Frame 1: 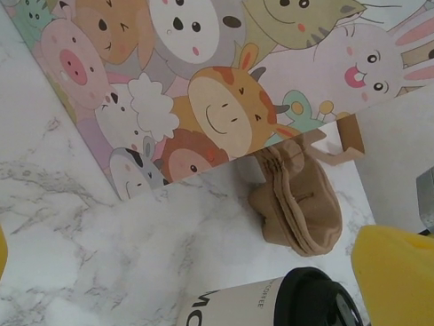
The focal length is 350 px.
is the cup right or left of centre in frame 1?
right

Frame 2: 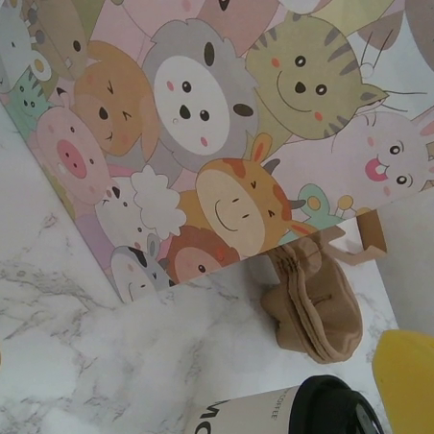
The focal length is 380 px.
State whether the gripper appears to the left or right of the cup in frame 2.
left

